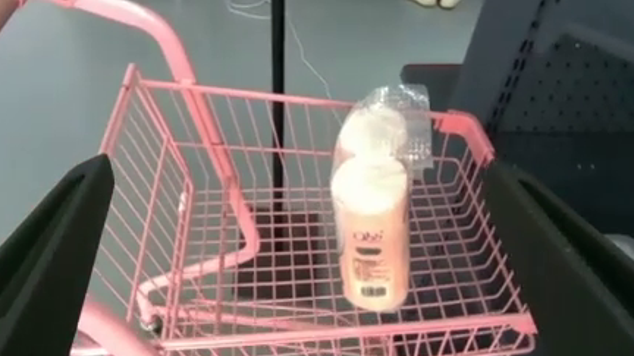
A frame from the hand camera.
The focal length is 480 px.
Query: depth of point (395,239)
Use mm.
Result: 491
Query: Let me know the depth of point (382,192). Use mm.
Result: 466
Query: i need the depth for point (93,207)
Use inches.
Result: 4.4
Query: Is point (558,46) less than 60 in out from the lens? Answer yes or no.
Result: Yes
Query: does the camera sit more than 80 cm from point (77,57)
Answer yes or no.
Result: Yes
